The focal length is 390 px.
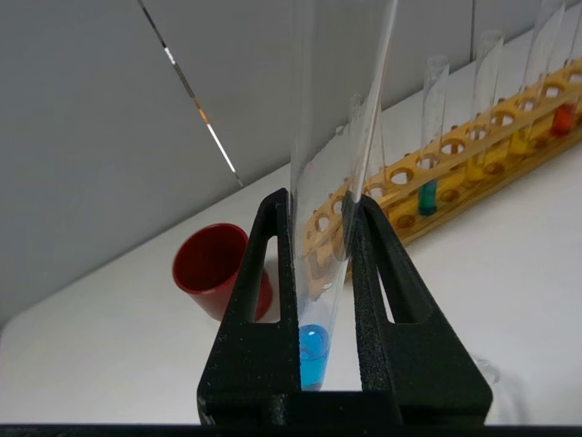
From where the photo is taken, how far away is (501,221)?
16.33 inches

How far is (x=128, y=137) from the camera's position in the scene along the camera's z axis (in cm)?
46.3

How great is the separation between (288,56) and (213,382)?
468mm

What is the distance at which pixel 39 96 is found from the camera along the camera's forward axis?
0.40 meters

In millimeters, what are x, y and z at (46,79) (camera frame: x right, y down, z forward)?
(-250, -142, 391)

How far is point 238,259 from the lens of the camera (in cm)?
43.8

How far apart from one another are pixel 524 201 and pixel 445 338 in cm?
41.2

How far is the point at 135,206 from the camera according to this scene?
52.5 centimetres

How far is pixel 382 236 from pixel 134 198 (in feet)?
1.55

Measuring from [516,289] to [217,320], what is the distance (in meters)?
0.31

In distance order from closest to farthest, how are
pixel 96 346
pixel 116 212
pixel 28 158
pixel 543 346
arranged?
pixel 543 346 < pixel 28 158 < pixel 96 346 < pixel 116 212

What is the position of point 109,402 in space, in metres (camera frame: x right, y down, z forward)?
(-0.199, 0.201, 0.424)

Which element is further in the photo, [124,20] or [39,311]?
[39,311]

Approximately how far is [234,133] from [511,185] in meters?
0.34

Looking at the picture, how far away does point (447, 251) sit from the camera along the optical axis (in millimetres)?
411

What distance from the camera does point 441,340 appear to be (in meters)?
0.08

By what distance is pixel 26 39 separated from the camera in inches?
14.34

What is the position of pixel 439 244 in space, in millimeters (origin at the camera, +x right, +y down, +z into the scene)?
(158, 27, 418)

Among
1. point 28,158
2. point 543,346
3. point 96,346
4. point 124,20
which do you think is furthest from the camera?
point 96,346

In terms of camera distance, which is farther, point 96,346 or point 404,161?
point 96,346

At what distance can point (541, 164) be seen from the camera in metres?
0.44

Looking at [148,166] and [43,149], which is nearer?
[43,149]

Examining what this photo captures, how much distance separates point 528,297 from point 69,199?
518mm
